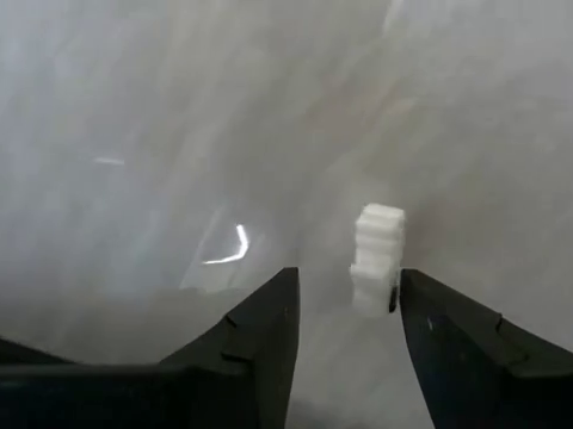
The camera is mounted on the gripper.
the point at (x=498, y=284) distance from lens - 12.0 cm
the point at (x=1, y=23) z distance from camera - 9.4 cm
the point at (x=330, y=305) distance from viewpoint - 12.6 cm
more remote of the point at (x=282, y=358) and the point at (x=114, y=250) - The point at (x=114, y=250)
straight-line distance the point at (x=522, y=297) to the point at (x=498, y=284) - 1.1 cm
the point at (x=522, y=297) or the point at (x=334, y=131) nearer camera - The point at (x=334, y=131)
